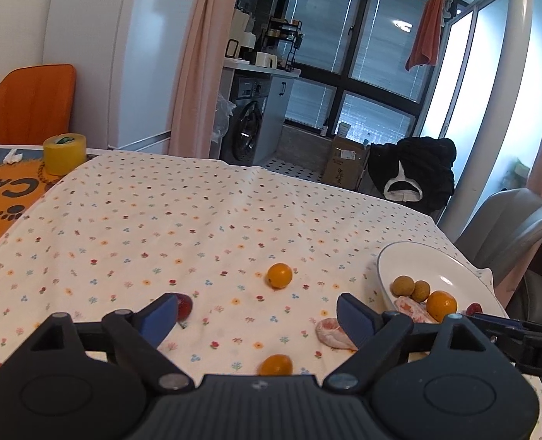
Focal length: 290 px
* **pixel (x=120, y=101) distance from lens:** 0.788 meters
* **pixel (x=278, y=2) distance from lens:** 2.298 meters
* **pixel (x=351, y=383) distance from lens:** 0.058 meters
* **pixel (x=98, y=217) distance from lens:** 0.311 meters
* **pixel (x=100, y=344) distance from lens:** 0.079 meters
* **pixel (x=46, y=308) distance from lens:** 0.181 meters
